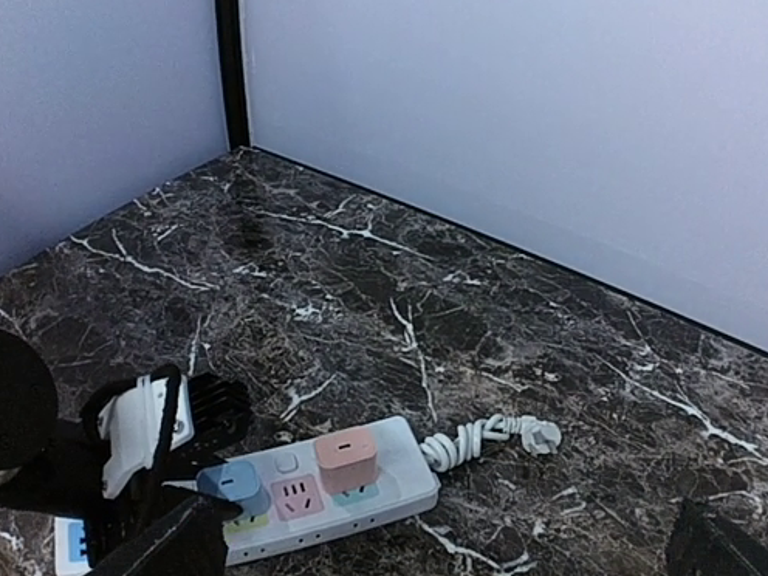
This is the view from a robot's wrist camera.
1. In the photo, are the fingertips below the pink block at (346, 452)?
Yes.
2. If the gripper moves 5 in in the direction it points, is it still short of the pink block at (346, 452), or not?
yes
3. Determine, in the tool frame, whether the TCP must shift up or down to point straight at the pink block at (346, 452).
You'd move down.
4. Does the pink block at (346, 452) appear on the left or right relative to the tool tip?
From what I can see, left.
